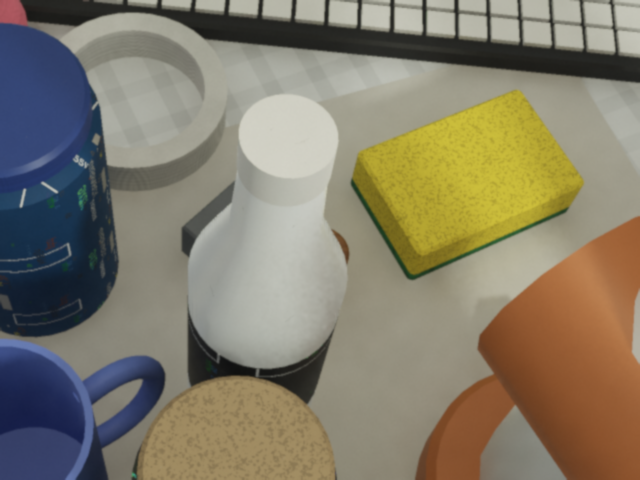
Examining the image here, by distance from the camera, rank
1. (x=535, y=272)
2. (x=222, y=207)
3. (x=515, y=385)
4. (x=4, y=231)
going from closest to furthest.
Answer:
(x=515, y=385) → (x=4, y=231) → (x=222, y=207) → (x=535, y=272)

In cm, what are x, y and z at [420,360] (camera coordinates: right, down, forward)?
(5.1, 6.1, 54.9)

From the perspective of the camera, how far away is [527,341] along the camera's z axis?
36.5 centimetres

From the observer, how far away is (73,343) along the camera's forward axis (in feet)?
1.75

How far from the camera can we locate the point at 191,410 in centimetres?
37.6

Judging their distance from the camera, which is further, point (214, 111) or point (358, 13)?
point (358, 13)

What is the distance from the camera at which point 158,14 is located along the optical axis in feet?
2.02

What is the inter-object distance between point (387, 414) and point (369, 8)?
0.24 m

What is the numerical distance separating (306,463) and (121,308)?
201 mm

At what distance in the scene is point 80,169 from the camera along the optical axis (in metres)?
0.43

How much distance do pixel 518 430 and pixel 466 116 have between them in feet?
0.68

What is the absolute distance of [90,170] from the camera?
1.427ft

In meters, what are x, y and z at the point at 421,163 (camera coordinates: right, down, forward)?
(0.053, -0.040, 0.566)

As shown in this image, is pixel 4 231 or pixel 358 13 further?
pixel 358 13

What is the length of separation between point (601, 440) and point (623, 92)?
0.34 m

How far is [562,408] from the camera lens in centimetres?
36.1

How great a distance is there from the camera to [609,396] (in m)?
0.35

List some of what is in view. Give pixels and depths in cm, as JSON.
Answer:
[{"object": "mug", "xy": [58, 414], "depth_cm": 48.3}, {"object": "bottle", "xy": [270, 256], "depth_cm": 36.4}]
